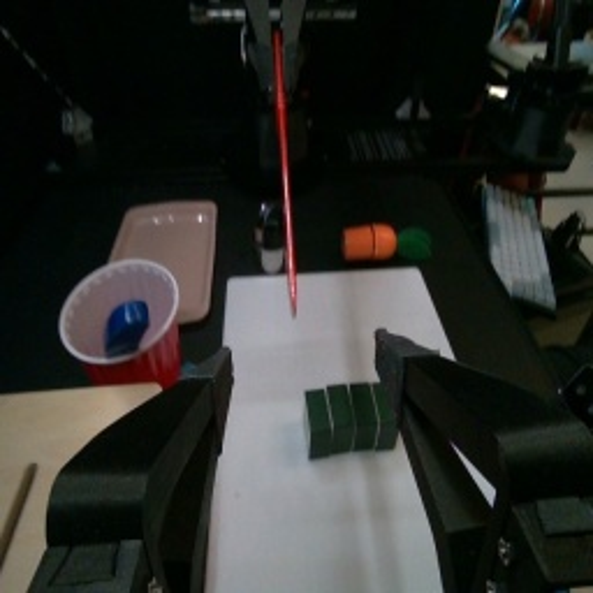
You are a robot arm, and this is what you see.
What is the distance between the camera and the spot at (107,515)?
Around 5.8 cm
